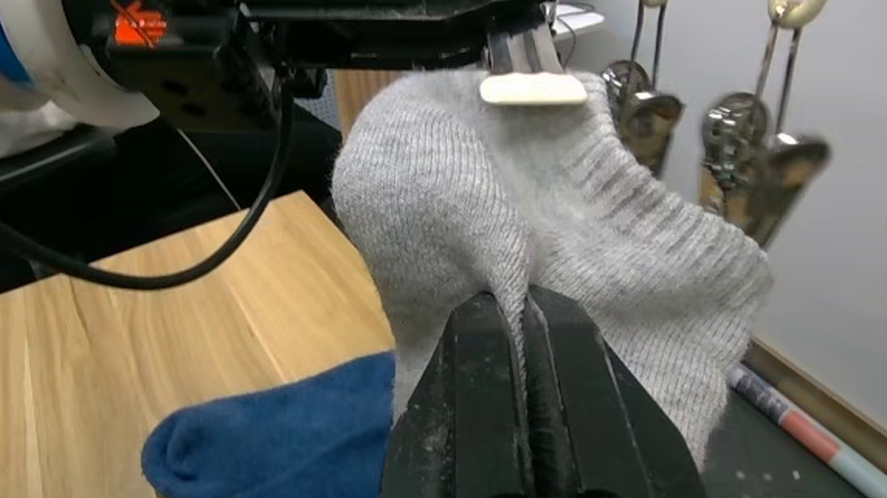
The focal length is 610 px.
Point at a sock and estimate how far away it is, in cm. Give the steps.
Location: (582, 231)
Endpoints: (342, 221), (767, 290)
Size in the image = sqrt((767 - 342)^2 + (290 - 221)^2) = 431 px
True size ≈ 8.1 cm
Depth = focal length * true size / size in the image = 610 * 8.1 / 431 = 11.5 cm
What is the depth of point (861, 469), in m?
0.929
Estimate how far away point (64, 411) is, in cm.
37.4
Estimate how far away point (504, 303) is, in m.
0.094
